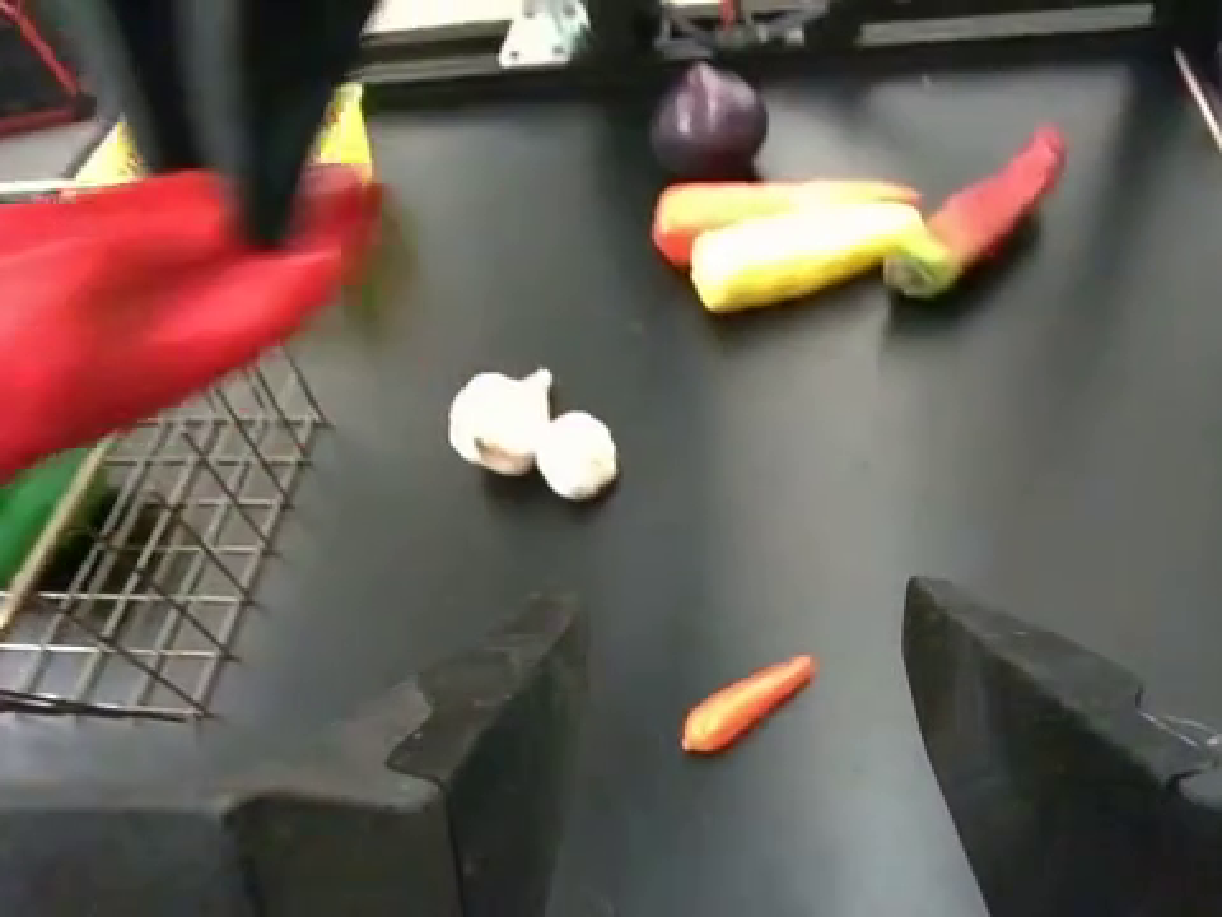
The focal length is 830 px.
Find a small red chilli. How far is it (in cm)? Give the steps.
Location: (747, 704)
Edges: (682, 749), (808, 654)
Span in the image = √((808 - 682)² + (749 - 654)²) = 158 px
Real span ≈ 5.9 cm
Depth = focal length × real span / span in the image = 830 × 5.9 / 158 = 31.0 cm
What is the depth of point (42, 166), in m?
2.213
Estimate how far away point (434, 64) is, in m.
0.581
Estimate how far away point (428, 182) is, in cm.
52.5
